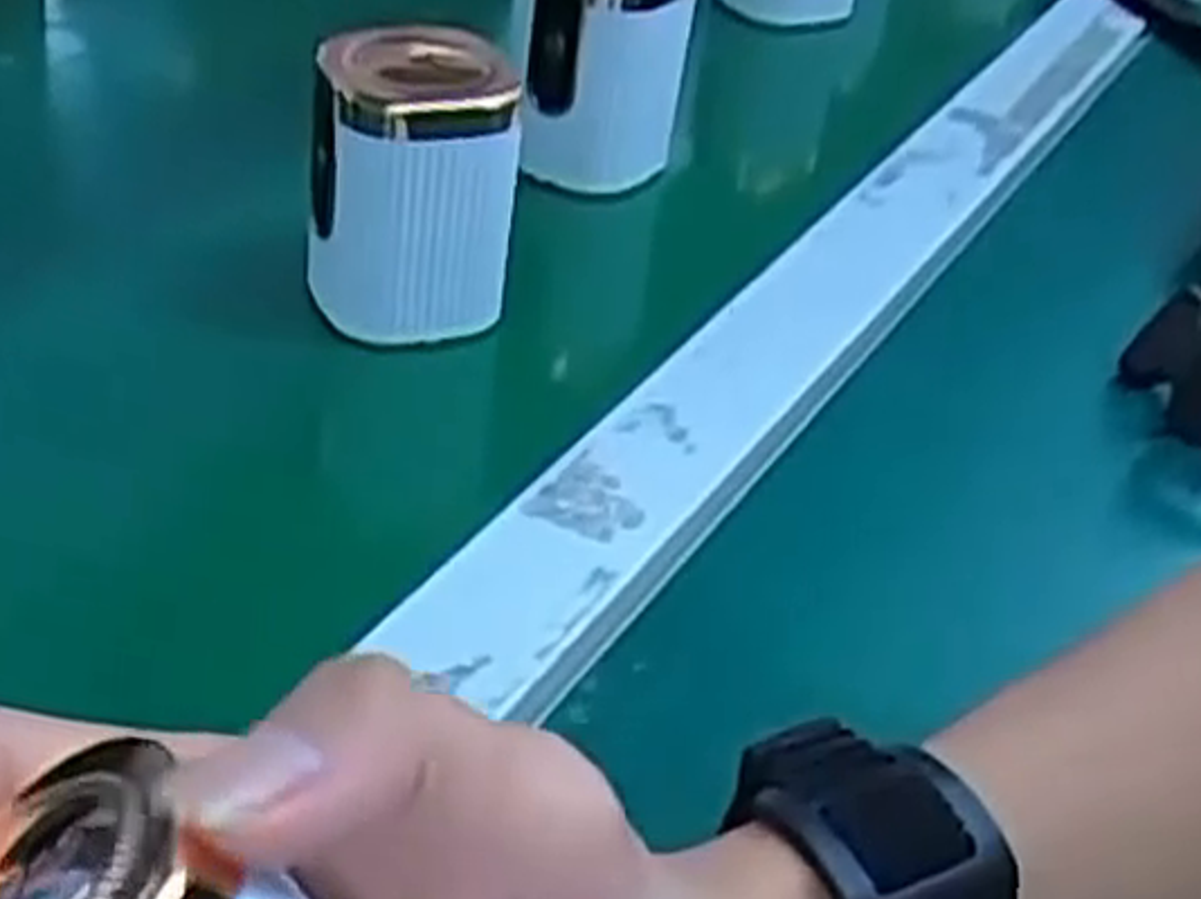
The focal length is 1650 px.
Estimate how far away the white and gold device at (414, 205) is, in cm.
47.1
